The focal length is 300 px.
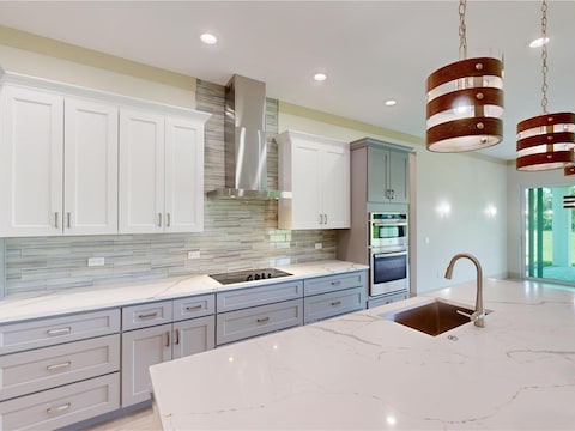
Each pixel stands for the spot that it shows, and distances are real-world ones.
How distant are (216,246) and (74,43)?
78.8 inches

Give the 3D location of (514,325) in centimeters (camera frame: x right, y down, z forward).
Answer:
(120, 58, 148)

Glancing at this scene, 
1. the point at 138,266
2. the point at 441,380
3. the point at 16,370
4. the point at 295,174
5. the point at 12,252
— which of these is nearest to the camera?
the point at 441,380

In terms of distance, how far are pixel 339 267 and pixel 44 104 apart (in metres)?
2.83

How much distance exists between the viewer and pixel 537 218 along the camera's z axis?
20.5 feet

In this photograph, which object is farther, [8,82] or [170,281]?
[170,281]

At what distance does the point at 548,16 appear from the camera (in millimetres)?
1884

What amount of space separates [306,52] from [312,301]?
224 cm

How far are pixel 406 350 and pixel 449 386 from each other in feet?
0.89

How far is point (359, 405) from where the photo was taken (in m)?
0.88

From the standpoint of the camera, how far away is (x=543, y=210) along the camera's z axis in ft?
20.1

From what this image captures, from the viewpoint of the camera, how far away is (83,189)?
2247 millimetres

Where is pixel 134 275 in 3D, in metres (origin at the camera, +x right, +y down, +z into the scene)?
(-1.31, 0.52, 2.65)

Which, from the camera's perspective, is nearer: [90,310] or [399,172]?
[90,310]

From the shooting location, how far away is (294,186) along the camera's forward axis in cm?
315

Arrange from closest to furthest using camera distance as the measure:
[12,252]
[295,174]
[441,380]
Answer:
1. [441,380]
2. [12,252]
3. [295,174]

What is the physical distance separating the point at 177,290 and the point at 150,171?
98 cm

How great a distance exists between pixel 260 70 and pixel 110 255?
2.08 m

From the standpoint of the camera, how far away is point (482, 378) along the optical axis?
3.25 ft

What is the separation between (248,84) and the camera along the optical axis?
2.90m

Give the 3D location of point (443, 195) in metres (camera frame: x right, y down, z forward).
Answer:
(2.83, -0.36, 5.15)

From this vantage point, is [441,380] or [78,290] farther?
[78,290]

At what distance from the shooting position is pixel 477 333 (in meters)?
1.40
